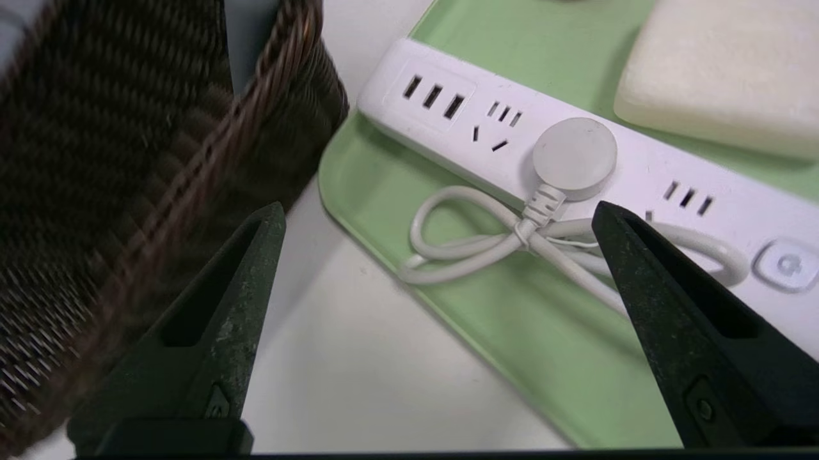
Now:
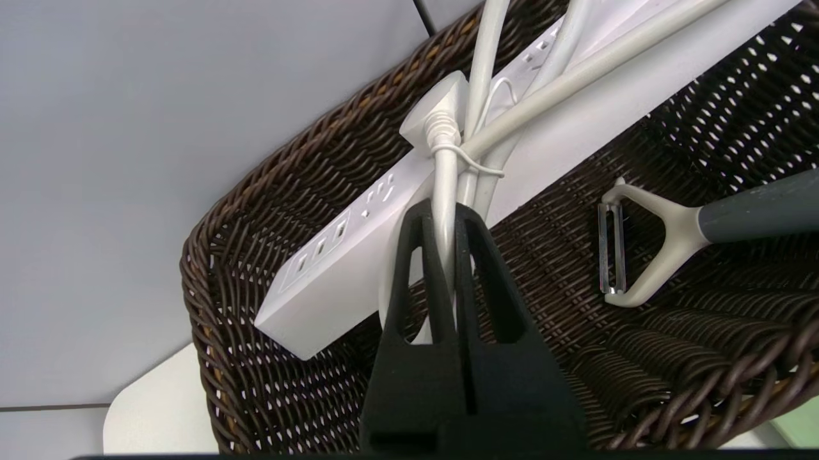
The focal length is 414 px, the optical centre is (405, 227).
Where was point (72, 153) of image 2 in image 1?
out of view
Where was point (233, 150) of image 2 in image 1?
out of view
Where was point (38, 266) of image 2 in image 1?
out of view
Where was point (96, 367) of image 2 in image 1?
out of view
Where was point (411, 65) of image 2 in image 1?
[25, 68]
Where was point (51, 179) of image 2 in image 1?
out of view
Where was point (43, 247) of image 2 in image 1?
out of view
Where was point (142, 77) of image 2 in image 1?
out of view
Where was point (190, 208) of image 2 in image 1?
out of view
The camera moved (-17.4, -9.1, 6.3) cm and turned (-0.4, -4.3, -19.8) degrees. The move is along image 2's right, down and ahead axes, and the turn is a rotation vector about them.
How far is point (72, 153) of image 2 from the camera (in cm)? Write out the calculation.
Match in image 1: out of view, so can't triangulate
Depth by eye ~ 17.9 cm
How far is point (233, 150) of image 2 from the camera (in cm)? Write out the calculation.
Match in image 1: out of view, so can't triangulate
Depth by eye ~ 21.7 cm
